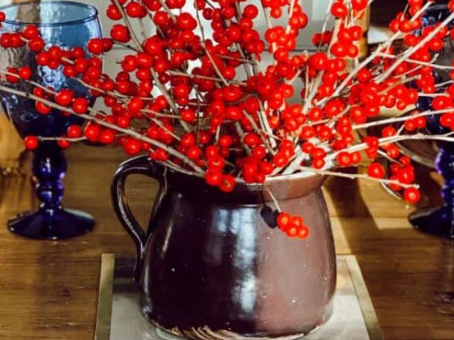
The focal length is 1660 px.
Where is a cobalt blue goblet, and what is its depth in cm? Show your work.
Position in the image: (54, 123)
Edges: (43, 2), (48, 238)
Size in the image = √((48 - 43)² + (238 - 2)²) = 236 px
Real size ≈ 16.9 cm
Depth = focal length · real size / size in the image = 1660 · 16.9 / 236 = 118.9 cm
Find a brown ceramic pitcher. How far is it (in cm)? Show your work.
Position in the image: (229, 256)
Edges: (120, 219), (333, 292)
Size in the image = √((333 - 120)² + (292 - 219)²) = 225 px
Real size ≈ 13.5 cm
Depth = focal length · real size / size in the image = 1660 · 13.5 / 225 = 99.6 cm
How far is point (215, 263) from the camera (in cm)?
98.3
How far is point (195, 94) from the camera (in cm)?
97.6
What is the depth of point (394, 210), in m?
1.244
